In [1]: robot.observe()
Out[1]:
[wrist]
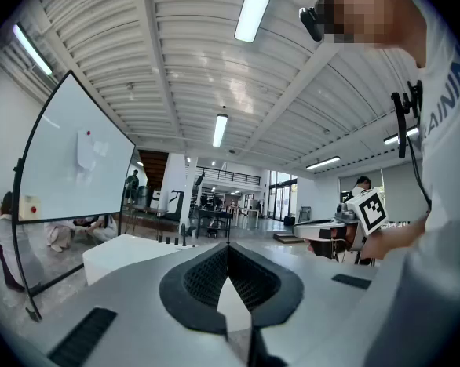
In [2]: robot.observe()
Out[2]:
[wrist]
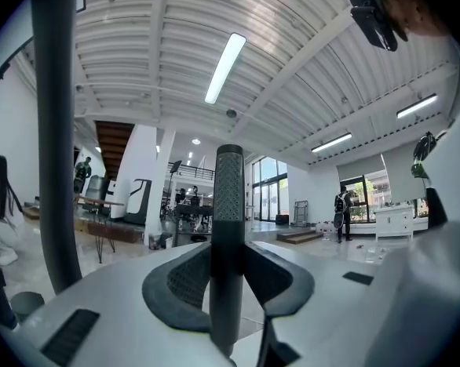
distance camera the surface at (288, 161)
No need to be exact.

4.1 meters

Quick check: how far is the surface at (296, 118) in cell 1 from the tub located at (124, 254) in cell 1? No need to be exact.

3.3 meters

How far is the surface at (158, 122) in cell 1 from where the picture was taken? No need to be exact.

2.6 meters

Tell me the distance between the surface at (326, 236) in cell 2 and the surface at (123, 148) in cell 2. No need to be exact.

7.1 meters

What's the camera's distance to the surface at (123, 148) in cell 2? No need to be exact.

2.8 meters

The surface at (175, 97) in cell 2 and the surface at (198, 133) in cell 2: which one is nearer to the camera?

the surface at (175, 97) in cell 2

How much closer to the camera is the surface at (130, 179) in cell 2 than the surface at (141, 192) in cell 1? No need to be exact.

1.9 meters

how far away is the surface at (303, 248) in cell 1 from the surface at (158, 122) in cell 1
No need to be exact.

5.5 meters

